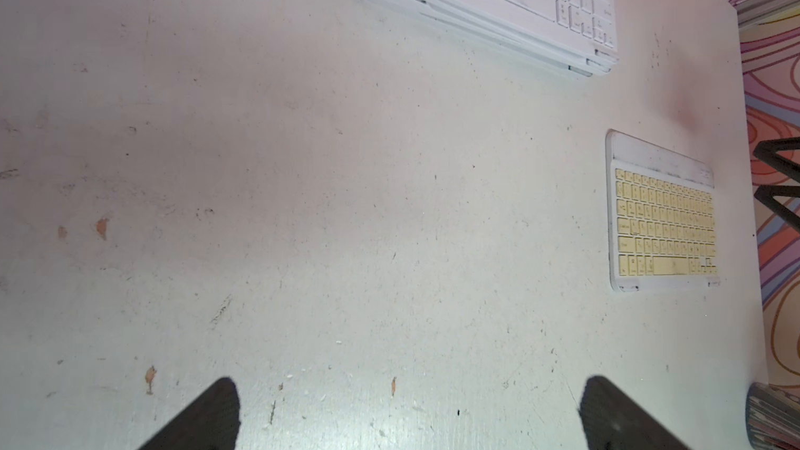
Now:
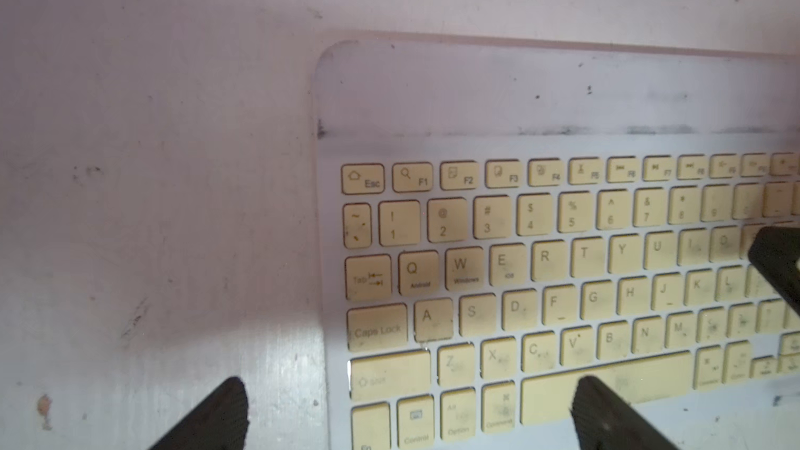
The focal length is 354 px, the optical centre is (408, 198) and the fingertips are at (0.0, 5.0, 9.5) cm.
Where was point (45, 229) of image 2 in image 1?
[172, 248]
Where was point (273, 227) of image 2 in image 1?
[311, 249]
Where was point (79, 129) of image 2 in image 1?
[204, 186]
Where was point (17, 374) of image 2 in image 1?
[135, 351]
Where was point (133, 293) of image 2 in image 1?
[222, 290]
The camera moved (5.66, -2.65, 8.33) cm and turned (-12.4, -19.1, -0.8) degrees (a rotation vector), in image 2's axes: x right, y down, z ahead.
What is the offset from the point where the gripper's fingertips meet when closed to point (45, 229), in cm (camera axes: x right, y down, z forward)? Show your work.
In image 1: (172, 248)
Lens distortion: small
Without the rotation = (172, 248) rotated by (12.4, 19.1, 0.8) degrees = (317, 167)
Disparity in x = 317 − 45 = 272 px
Pixels from centre = 317 − 408 = -91 px
Depth = (focal length × move right − pixels from centre × move ahead) ÷ disparity = (354 × 5.66 − (-91) × 8.33) ÷ 272 = (2003.64 − (-758.03)) ÷ 272 = 2761.67 ÷ 272 = 10.2 cm
Right of the camera = (x − centre x) × depth ÷ focal length = (45 − 408) × 10.2 ÷ 354 = -10.5 cm
Down from the camera = (y − centre y) × depth ÷ focal length = (229 − 198) × 10.2 ÷ 354 = 0.9 cm
Offset = (right, down, depth) − fingertips = (-10.5, 0.9, 10.2) − (0.0, 5.0, 9.5) = (-10.5, -4.1, 0.7) cm
Between the fingers? no
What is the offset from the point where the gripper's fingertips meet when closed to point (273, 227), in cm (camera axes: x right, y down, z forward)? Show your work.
In image 1: (311, 249)
Lens distortion: small
Without the rotation = (311, 249) rotated by (12.4, 19.1, 0.8) degrees = (432, 170)
Disparity in x = 432 − 273 = 159 px
Pixels from centre = 432 − 408 = 24 px
Depth = (focal length × move right − pixels from centre × move ahead) ÷ disparity = (354 × 5.66 − 24 × 8.33) ÷ 159 = (2003.64 − 199.92) ÷ 159 = 1803.72 ÷ 159 = 11.3 cm
Right of the camera = (x − centre x) × depth ÷ focal length = (273 − 408) × 11.3 ÷ 354 = -4.3 cm
Down from the camera = (y − centre y) × depth ÷ focal length = (227 − 198) × 11.3 ÷ 354 = 0.9 cm
Offset = (right, down, depth) − fingertips = (-4.3, 0.9, 11.3) − (0.0, 5.0, 9.5) = (-4.3, -4.1, 1.8) cm
Between the fingers? no
